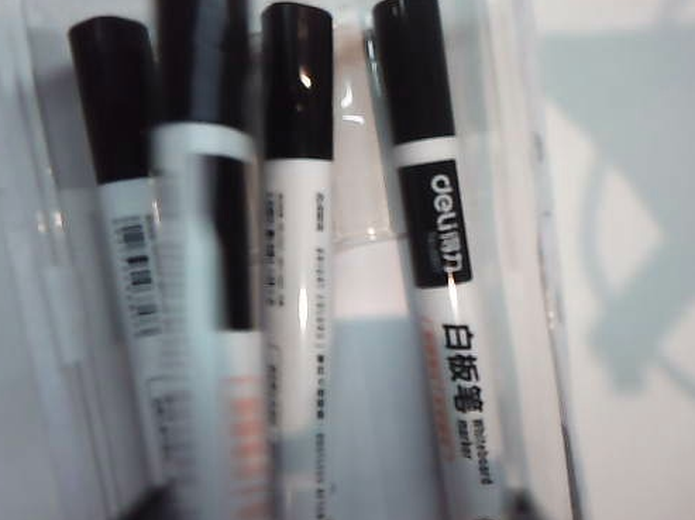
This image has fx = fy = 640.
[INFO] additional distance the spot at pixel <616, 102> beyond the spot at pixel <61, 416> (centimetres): 2.4
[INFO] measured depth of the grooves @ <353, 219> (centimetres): 15.0
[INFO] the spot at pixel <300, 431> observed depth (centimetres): 13.9
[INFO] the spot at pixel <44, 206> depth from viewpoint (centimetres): 14.3
